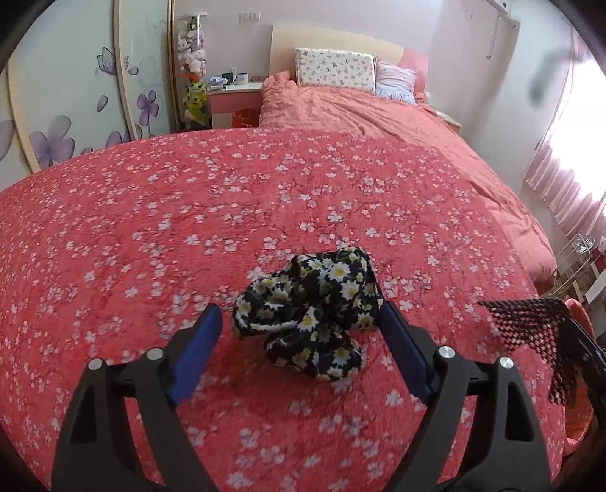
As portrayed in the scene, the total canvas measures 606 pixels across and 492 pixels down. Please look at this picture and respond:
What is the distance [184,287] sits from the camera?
142 millimetres

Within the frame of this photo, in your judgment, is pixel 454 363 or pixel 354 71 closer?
pixel 454 363

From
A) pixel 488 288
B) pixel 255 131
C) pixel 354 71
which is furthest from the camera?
pixel 354 71

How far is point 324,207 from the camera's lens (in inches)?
8.09

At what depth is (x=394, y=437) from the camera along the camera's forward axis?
3.69 inches

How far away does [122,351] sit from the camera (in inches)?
4.14

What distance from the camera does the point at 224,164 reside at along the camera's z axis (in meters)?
0.236

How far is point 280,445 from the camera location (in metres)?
0.089

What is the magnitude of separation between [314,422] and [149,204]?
222 mm

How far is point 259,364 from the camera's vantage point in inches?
4.66

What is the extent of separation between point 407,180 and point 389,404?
244 mm

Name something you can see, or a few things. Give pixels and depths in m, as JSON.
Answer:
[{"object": "crumpled black daisy-print cloth", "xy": [314, 307], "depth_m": 0.109}]

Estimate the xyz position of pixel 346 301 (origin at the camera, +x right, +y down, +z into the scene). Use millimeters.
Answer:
(21, 25, 107)

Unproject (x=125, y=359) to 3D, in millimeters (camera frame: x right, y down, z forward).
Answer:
(-111, 70, 102)

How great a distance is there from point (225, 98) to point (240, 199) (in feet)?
5.554

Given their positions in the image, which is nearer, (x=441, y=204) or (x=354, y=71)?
(x=441, y=204)

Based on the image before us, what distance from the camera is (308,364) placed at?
9.9 centimetres

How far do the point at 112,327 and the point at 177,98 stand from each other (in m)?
2.195
